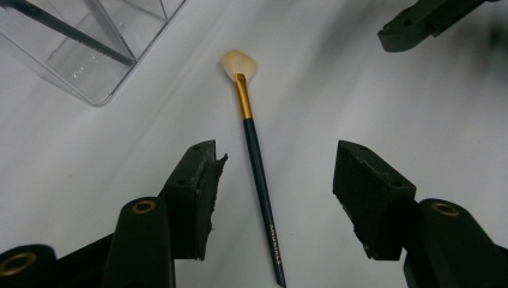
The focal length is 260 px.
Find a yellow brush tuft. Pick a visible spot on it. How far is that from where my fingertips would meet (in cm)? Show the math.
Where the fingertips would meet: at (276, 161), depth ≈ 11.4 cm
Yellow brush tuft: at (239, 63), depth ≈ 19.2 cm
Forward = object depth - fingertip depth = 19.2 - 11.4 = 7.8 cm
Right of the fingertips ≈ -2.1 cm
Down from the fingertips ≈ -6.7 cm
Total distance = sqrt(forward^2 + right^2 + down^2) = sqrt(7.8^2 + (-2.1)^2 + (-6.7)^2) = 10.5 cm
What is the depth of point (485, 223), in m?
0.179
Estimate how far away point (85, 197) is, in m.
0.167
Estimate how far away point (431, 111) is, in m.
0.198
